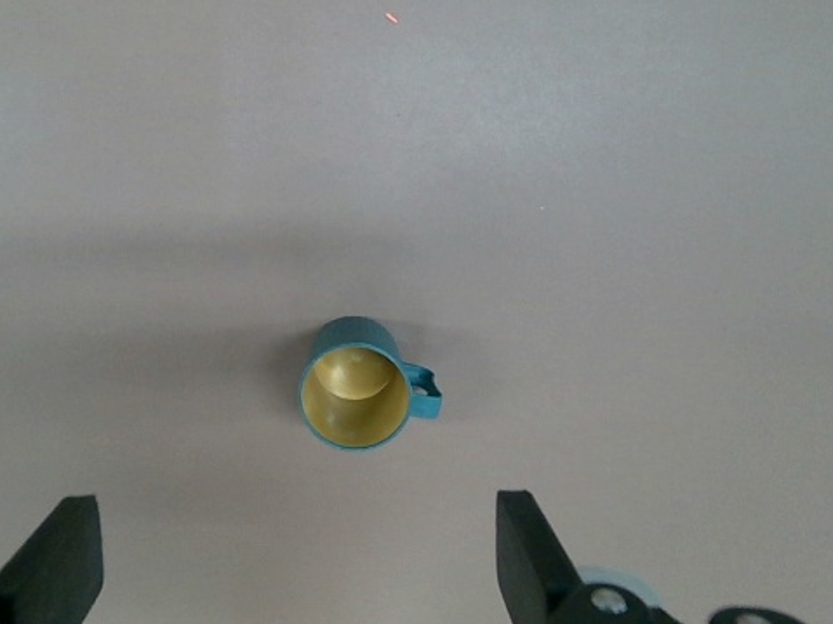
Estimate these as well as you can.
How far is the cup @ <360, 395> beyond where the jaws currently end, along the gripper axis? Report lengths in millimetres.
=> Close to 400mm.
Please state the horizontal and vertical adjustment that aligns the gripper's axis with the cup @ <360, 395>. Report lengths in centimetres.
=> Shift 3.0cm right and 10.2cm down.
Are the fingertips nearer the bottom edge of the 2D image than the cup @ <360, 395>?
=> Yes.
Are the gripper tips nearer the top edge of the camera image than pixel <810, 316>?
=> No.
